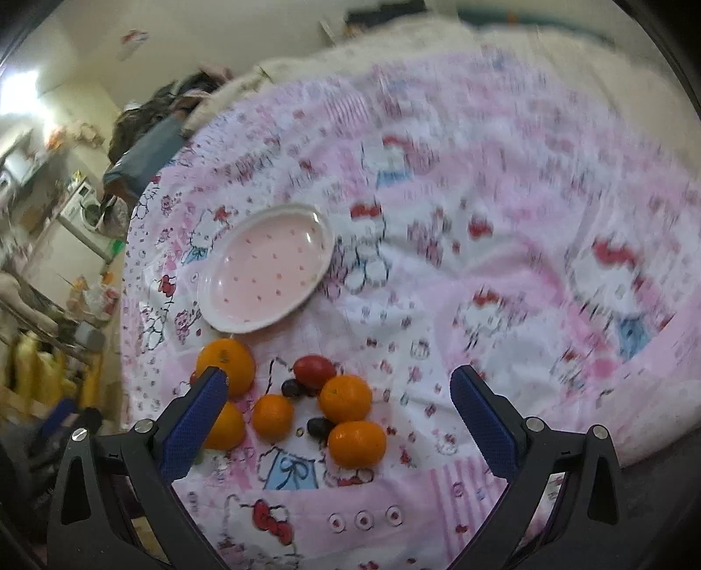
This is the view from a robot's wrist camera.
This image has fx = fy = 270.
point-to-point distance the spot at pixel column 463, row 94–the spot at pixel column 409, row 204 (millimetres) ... 355
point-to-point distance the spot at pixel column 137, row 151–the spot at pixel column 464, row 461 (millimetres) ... 829
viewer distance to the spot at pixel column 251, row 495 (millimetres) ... 183
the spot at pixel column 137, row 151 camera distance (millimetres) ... 470
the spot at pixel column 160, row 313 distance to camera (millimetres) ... 350
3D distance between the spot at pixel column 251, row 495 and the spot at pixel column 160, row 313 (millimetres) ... 299
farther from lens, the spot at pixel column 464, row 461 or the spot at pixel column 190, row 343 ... spot at pixel column 190, row 343
